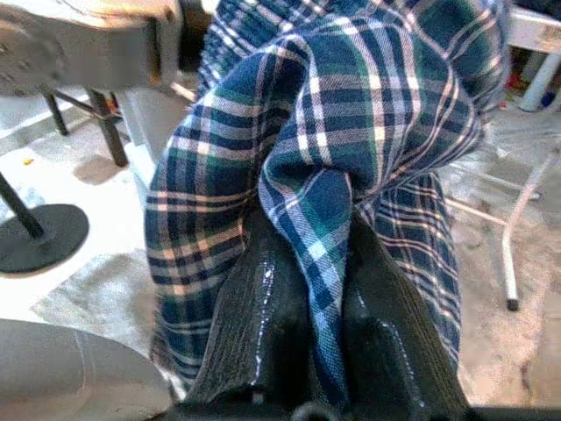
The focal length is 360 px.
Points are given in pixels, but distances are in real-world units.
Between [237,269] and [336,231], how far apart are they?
0.064 ft

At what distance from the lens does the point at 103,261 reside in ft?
3.588

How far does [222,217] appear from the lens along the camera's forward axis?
0.305ft

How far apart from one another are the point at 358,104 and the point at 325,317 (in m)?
0.042

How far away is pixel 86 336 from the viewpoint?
1.114 ft

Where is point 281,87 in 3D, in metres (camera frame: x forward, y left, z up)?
(0.080, 0.000, 0.027)

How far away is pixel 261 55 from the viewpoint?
7.6 cm

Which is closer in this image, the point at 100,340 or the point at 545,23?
the point at 100,340

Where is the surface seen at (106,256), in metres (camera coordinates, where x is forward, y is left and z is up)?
(1.107, 0.545, -0.155)

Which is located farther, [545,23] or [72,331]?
[545,23]

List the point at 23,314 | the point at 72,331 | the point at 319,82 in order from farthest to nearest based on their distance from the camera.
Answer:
the point at 23,314 → the point at 72,331 → the point at 319,82

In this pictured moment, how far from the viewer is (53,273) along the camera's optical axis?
3.489 ft

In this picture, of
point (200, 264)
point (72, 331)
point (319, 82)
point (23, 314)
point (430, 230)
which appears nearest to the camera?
point (319, 82)

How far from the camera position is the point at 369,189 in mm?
77

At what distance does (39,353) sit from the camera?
0.293 metres

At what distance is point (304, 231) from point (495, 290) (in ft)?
3.827

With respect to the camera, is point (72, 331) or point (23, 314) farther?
point (23, 314)

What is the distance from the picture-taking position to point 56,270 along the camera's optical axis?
3.513 feet

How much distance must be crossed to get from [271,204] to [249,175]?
0.057 feet

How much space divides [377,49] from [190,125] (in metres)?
0.046

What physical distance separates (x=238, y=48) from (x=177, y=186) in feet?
0.150

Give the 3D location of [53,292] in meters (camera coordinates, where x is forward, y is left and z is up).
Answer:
(1.018, 0.657, -0.246)

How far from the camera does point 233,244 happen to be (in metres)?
0.095
